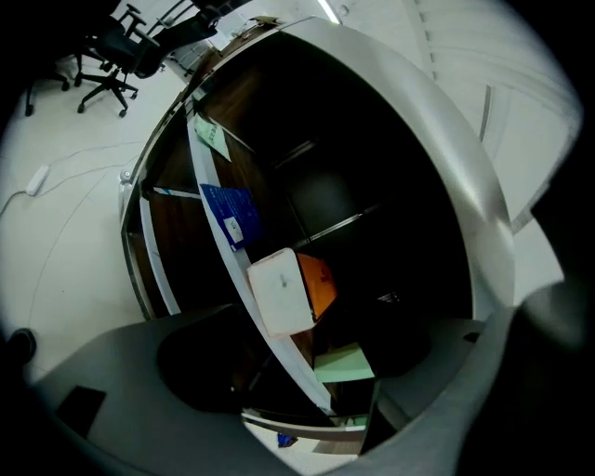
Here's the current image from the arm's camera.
The Euclidean distance from the carton at (284, 292) to the spot at pixel (189, 187) measures 54.3 cm.
The distance of the spot at pixel (203, 132) from the spot at pixel (252, 283) is about 28.1 cm.
Of the spot at pixel (237, 200) and the carton at (284, 292), the one with the larger depth is the spot at pixel (237, 200).
The direct distance between the spot at pixel (290, 191) and the spot at pixel (282, 354) works out to 53.8 cm.
Checking the spot at pixel (252, 283) against the spot at pixel (239, 218), the farther from the camera turns out to be the spot at pixel (239, 218).
